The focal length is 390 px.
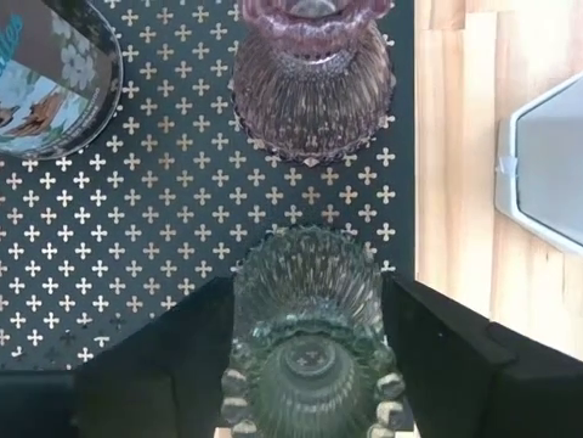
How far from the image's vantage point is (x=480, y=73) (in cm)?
30.5

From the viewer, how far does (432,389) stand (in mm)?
81

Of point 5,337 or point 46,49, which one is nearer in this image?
point 46,49

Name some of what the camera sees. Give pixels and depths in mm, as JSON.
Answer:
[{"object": "greenish cup", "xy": [307, 319], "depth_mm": 88}, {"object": "pinkish cup", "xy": [312, 76], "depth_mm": 121}]

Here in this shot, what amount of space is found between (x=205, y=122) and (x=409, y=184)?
0.305 ft

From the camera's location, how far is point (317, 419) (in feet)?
0.285

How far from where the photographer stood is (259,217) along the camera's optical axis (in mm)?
174

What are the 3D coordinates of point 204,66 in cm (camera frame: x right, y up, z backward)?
(-3.9, 6.7, -17.3)

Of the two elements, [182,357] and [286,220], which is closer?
[182,357]

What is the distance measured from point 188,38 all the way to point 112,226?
9.1 cm

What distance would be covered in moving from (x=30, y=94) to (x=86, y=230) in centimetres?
6.9

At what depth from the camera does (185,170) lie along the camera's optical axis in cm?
17.4

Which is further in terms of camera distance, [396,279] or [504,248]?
[504,248]

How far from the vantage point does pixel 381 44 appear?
0.443 ft

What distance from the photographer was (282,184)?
0.568 feet

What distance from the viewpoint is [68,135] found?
15.6 centimetres

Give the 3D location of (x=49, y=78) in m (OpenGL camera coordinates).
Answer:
(-0.080, 0.046, -0.126)

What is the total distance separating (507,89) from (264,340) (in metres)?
0.304
